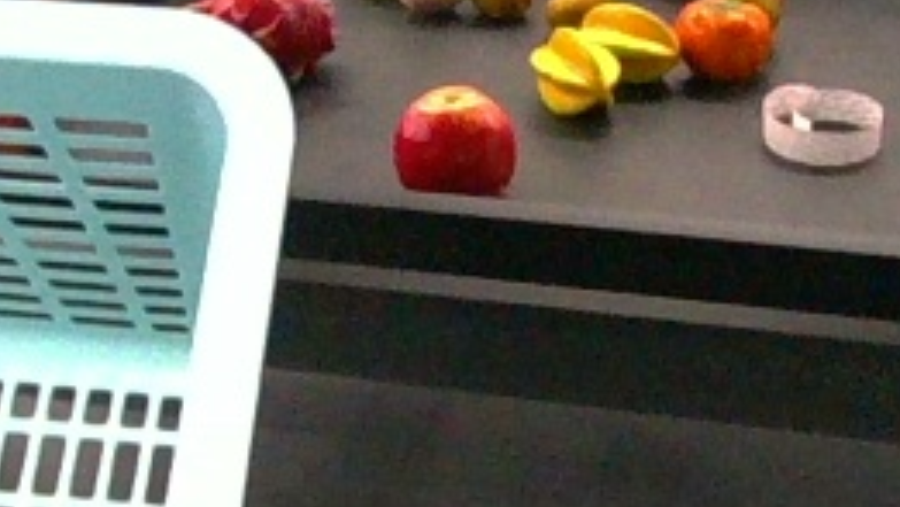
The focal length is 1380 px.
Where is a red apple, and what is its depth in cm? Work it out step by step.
Location: (456, 136)
Edges: (394, 139), (515, 139)
Apparent span = 515 − 394 = 121 px
Real span ≈ 9.2 cm
Distance = focal length × real span ÷ apparent span = 1380 × 9.2 ÷ 121 = 104.9 cm
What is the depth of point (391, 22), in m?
1.396
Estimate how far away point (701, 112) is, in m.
1.201
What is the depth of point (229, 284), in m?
0.316
